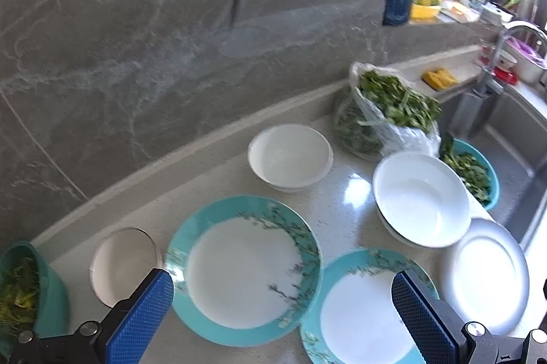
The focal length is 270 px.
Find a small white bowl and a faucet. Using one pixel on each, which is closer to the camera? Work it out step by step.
Small white bowl: pixel (289, 156), depth ≈ 40.5 cm
Faucet: pixel (484, 83), depth ≈ 57.3 cm
Compare the depths: 40.5 < 57.3
Answer: small white bowl
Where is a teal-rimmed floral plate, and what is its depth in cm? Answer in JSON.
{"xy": [243, 263], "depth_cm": 34.1}
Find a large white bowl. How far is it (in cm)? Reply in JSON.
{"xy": [420, 195], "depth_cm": 38.0}
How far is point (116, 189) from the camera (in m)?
0.352
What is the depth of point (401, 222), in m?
0.358
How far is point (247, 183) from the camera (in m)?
0.410
